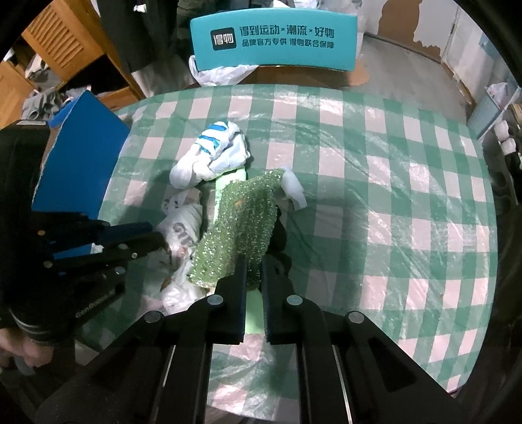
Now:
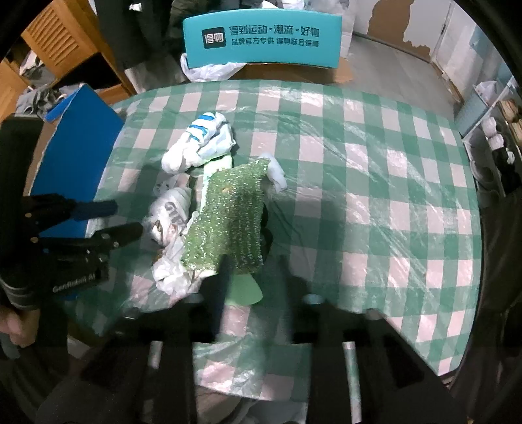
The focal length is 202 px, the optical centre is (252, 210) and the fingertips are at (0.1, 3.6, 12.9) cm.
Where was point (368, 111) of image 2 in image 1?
[389, 120]
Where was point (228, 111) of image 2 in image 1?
[242, 118]
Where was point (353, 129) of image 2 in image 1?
[375, 140]
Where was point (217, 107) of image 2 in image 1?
[229, 114]
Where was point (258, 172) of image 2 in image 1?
[271, 183]
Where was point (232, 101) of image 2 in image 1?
[245, 108]
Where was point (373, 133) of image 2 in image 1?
[395, 144]
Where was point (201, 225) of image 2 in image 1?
[211, 240]
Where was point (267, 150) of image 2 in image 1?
[285, 163]
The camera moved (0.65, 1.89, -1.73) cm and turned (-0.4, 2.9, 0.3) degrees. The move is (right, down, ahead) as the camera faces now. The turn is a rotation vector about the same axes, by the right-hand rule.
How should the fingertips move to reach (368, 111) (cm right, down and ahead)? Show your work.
Same point in image 1: (389, 120)
Lens distortion: large, but it mostly cancels out here
With the camera's turn undone = (389, 120) rotated by (0.4, -2.9, -0.3) degrees = (374, 121)
Shift in y = 121 − 111 = 10 px
Pixels from centre = 121 − 210 = -89 px
Depth = (focal length × move down − pixels from centre × move ahead) / shift = (202 × 1.89 − (-89) × (-1.73)) / 10 = (381.78 − 153.97) / 10 = 227.81 / 10 = 22.8 cm
Right of the camera ≈ 16.5 cm
Down from the camera ≈ -14.2 cm
From the fingertips = (right, down, depth) − fingertips = (16.5, -14.2, 22.8) − (0.1, 3.6, 12.9) = (16.4, -17.8, 9.9) cm
Would the fingertips close on that exact spot? no
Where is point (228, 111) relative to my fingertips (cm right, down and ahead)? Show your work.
Same point in image 1: (242, 118)
Lens distortion: small
With the camera's turn undone = (242, 118) rotated by (0.4, -2.9, -0.3) degrees = (231, 116)
Shift in y = 116 − 111 = 5 px, too small to triangulate
Depth by eye ≈ 25.8 cm
Right of the camera ≈ -3.4 cm
Down from the camera ≈ -14.0 cm
From the fingertips = (right, down, depth) − fingertips = (-3.4, -14.0, 25.8) − (0.1, 3.6, 12.9) = (-3.5, -17.6, 12.9) cm
Would the fingertips close on that exact spot? no
